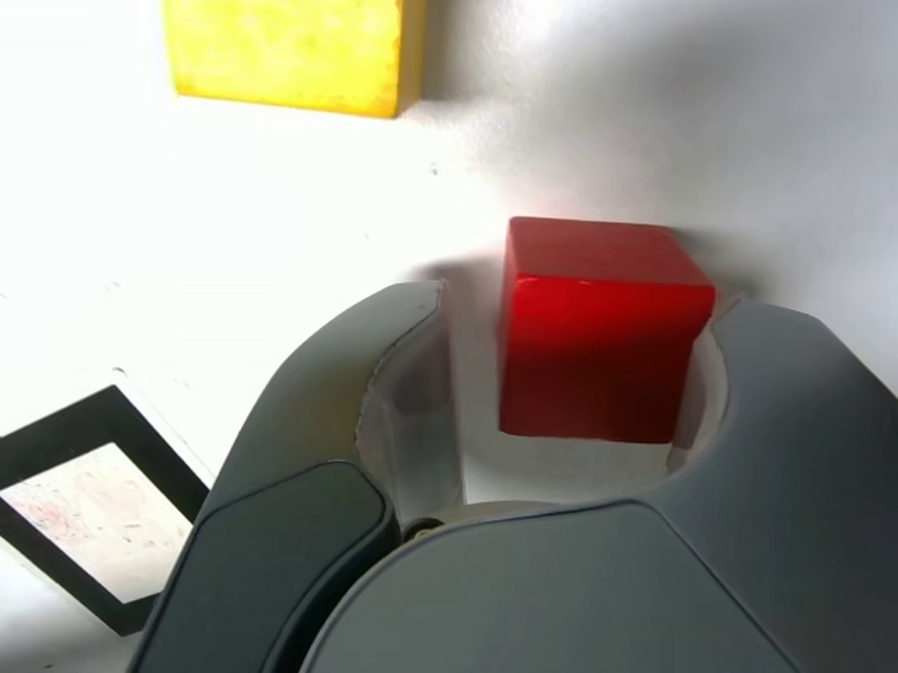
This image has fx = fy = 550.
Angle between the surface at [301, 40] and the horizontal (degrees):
2
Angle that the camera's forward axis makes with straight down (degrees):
29
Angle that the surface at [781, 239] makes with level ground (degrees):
0
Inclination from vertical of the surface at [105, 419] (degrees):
90
